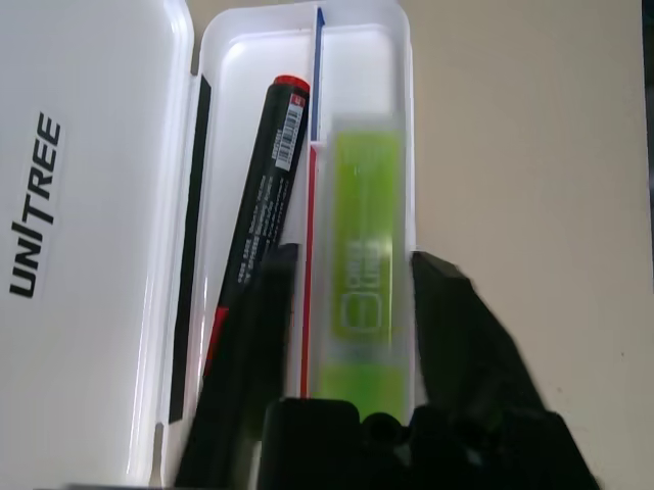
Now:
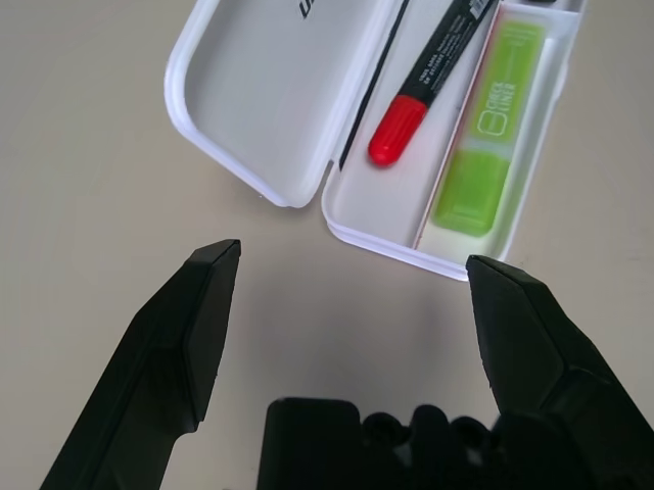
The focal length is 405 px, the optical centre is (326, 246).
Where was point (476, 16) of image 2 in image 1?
[287, 168]
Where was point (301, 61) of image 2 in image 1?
[50, 353]
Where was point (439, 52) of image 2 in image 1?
[253, 234]
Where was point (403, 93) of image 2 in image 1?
[223, 305]
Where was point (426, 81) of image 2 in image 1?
[247, 280]
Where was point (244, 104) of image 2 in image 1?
out of view
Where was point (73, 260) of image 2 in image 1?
out of view
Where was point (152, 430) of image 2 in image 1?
on the gripper
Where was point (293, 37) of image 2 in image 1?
[15, 341]
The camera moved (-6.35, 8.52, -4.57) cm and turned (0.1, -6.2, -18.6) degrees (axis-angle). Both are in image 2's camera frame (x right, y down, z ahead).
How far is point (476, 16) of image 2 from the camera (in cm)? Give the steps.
Same point in image 1: (287, 168)
Lens distortion: small
Without the rotation = (287, 168) rotated by (-0.1, 6.2, 18.6) degrees = (357, 168)
Parallax in y = 168 - 16 = 152 px
Pixels from centre = 168 - 246 = -78 px
Depth = (focal length · move down - pixels from centre · move ahead) / parallax = (405 · 8.52 - (-78) · (-4.57)) / 152 = (3450.6 - 356.46) / 152 = 3094.14 / 152 = 20.4 cm
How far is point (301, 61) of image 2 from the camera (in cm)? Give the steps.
Same point in image 1: (50, 353)
Lens distortion: small
Without the rotation = (50, 353) rotated by (-0.1, 6.2, 18.6) degrees = (91, 266)
Parallax in x = 91 - 301 = -210 px
Pixels from centre = 91 - 326 = -235 px
Depth = (focal length · move right - pixels from centre · move ahead) / parallax = (405 · (-6.35) - (-235) · (-4.57)) / (-210) = (-2571.75 - 1073.95) / (-210) = -3645.7 / (-210) = 17.4 cm
